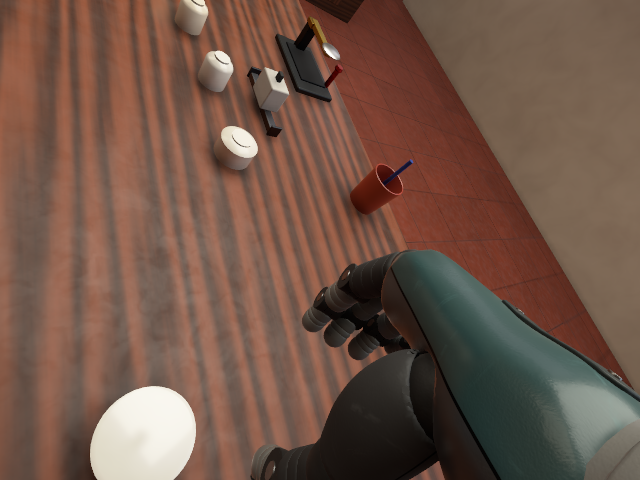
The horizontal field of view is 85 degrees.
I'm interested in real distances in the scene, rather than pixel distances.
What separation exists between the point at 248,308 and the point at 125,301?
17.8 centimetres

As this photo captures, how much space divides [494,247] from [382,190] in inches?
110.11

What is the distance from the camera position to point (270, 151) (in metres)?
0.78

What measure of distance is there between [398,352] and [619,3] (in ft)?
17.35

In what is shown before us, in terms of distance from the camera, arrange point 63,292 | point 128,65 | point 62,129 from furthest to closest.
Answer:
point 128,65
point 62,129
point 63,292

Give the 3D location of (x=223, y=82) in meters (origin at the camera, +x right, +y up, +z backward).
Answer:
(-0.207, 0.338, -0.749)

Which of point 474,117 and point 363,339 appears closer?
point 363,339

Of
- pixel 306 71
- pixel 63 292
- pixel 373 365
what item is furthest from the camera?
pixel 306 71

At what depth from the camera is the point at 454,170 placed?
349.6 centimetres

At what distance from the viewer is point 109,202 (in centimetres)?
51.5

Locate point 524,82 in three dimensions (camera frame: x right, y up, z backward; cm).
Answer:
(251.8, 193.9, -429.5)

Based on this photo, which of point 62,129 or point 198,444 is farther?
point 62,129

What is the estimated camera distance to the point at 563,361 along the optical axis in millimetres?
73

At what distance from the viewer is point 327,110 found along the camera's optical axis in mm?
1019

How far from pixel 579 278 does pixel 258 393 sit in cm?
453.3

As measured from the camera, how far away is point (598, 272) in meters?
3.78

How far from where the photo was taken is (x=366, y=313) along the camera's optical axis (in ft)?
0.66

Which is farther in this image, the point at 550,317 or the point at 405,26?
the point at 405,26

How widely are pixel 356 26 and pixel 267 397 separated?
4.17 meters

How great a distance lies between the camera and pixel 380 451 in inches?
3.58

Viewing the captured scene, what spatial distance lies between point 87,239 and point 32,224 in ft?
0.20

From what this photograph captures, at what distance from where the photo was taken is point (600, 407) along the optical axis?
64 mm

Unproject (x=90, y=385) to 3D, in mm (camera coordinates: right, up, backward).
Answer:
(-265, -168, -402)
